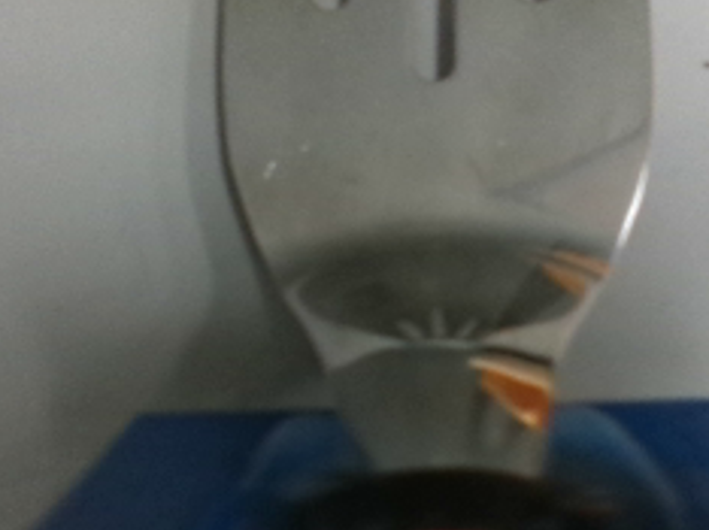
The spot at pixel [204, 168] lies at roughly 0.112 meters from the camera.
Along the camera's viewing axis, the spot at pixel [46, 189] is 0.114 meters out.
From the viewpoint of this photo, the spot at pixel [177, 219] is 0.113 meters away.
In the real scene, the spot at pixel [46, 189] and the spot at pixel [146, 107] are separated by 0.016 meters, point to point.
